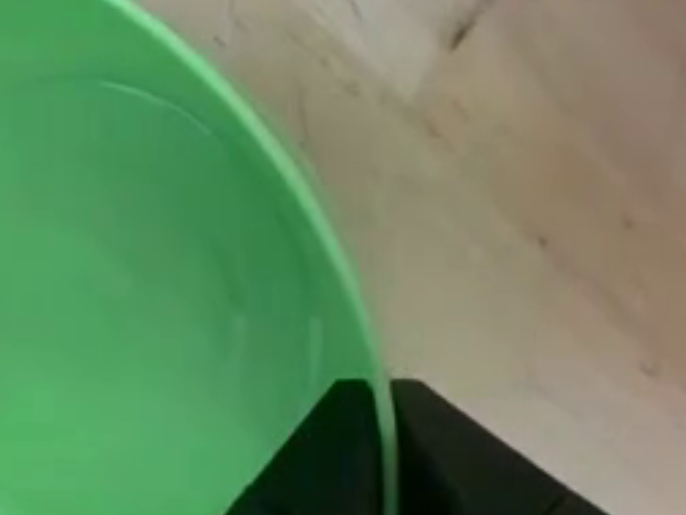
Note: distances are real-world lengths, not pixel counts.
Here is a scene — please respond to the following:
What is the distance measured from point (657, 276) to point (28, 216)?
97 millimetres

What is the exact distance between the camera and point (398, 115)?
5.20 inches

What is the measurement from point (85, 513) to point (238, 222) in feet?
0.19

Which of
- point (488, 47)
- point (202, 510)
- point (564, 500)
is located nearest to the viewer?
point (564, 500)

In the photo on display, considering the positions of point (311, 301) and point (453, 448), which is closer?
point (453, 448)

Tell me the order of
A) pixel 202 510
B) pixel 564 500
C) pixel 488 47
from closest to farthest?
1. pixel 564 500
2. pixel 488 47
3. pixel 202 510

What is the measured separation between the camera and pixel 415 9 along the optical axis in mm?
127

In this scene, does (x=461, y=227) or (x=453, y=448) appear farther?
(x=461, y=227)

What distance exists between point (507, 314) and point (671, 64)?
41 mm

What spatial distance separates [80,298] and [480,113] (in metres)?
0.07

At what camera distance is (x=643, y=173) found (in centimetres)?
11.9

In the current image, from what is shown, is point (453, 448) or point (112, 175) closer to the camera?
point (453, 448)

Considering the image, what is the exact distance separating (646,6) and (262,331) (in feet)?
0.23

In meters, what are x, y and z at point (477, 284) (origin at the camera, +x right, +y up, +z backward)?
(0.020, -0.004, -0.133)

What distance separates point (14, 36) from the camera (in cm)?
12.8

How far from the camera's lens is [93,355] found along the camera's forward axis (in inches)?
5.74

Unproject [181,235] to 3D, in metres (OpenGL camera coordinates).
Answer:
(-0.025, 0.003, -0.138)

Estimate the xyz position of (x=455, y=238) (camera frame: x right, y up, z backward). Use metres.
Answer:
(0.017, 0.003, -0.133)

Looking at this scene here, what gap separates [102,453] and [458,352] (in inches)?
2.45

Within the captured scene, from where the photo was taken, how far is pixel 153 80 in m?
0.13

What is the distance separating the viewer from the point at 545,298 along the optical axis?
12.9 centimetres

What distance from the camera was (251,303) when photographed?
0.14 m

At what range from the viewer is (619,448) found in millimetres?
129
